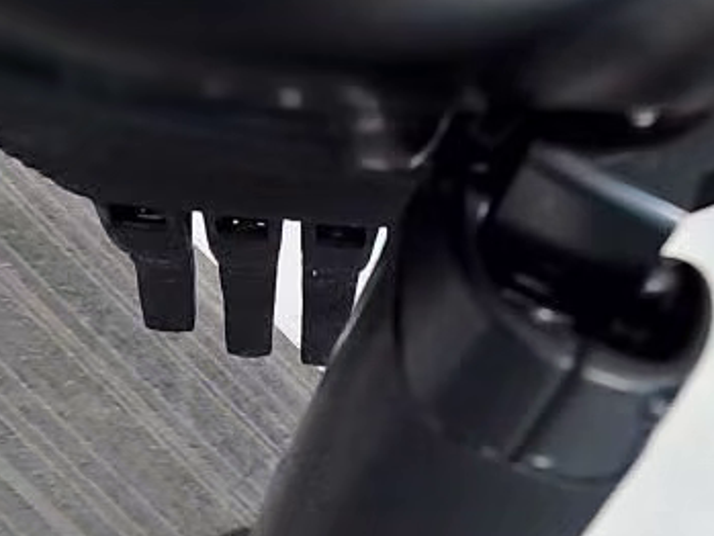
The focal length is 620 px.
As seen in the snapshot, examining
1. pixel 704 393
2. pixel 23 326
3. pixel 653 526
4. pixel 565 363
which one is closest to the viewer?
pixel 565 363

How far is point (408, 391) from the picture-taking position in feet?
0.188

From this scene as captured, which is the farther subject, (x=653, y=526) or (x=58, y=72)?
(x=653, y=526)

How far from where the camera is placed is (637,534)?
1.523ft

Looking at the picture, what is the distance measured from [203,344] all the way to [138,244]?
54.7 cm

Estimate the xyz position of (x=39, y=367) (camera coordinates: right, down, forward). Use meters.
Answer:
(-0.306, 0.096, 0.593)

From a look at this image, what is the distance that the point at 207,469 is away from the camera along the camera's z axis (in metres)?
0.590

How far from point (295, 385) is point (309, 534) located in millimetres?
596

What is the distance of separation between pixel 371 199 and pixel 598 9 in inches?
1.19

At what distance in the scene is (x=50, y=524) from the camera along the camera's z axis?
535 mm

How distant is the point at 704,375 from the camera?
323 mm

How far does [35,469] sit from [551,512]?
2.005ft

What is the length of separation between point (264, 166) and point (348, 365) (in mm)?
23

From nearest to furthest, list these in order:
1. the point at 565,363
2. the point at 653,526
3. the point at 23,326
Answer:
the point at 565,363 → the point at 653,526 → the point at 23,326

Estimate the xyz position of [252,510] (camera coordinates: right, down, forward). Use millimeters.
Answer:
(-104, 238, 584)

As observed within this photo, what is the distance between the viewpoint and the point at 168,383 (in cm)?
61.8

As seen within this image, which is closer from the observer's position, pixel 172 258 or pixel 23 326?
pixel 172 258

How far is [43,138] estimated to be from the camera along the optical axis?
0.067 m

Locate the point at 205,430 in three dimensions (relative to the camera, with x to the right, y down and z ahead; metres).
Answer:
(-0.153, 0.163, 0.606)

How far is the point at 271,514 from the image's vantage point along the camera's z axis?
2.97 inches

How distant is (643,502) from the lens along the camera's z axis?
1.414 ft

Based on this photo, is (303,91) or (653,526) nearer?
(303,91)
